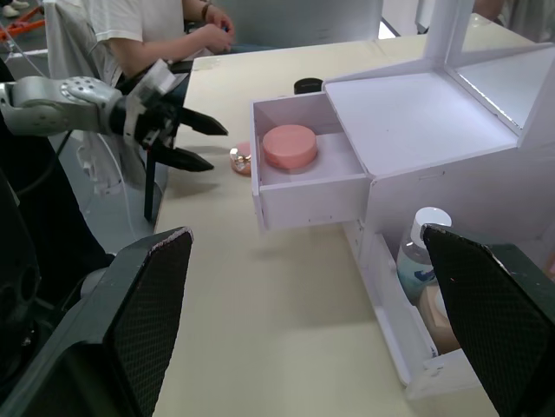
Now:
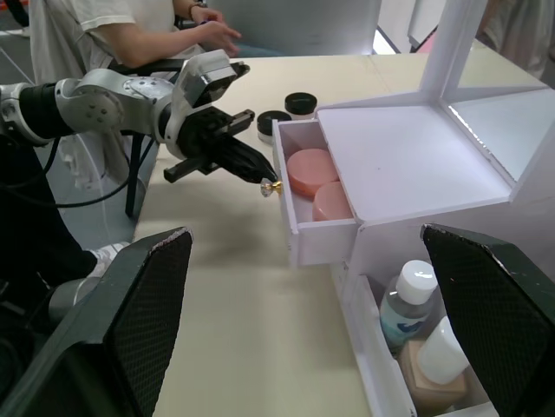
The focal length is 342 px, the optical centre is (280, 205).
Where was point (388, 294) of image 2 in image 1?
[404, 244]
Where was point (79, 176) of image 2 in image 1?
[97, 182]
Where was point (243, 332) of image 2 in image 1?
[265, 298]
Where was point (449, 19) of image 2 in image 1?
out of view
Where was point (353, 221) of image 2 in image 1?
[364, 175]
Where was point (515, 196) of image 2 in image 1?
[522, 142]
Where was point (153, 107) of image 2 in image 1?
moved
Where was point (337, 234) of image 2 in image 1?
[350, 192]
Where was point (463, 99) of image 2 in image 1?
[468, 63]
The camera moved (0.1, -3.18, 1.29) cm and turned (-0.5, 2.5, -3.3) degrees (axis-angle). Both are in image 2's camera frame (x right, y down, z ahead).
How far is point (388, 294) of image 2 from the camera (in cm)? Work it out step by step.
Same point in image 1: (404, 244)
Lens distortion: small
Corrected for the turn = (404, 244) rotated by (0.5, -2.5, 3.3) degrees = (385, 247)
Parallax in y = 247 - 294 = -47 px
Pixels from centre = 247 - 205 = 42 px
Depth = (focal length * move down - pixels from centre * move ahead) / parallax = (342 * (-3.18) - 42 * 1.29) / (-47) = (-1087.56 - 54.18) / (-47) = -1141.74 / (-47) = 24.3 cm
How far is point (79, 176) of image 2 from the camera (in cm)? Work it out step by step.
Same point in image 1: (97, 182)
Lens distortion: small
Corrected for the turn = (97, 182) rotated by (0.5, -2.5, 3.3) degrees = (79, 167)
Parallax in y = 167 - 176 = -9 px, too small to triangulate
Depth ≈ 115.7 cm
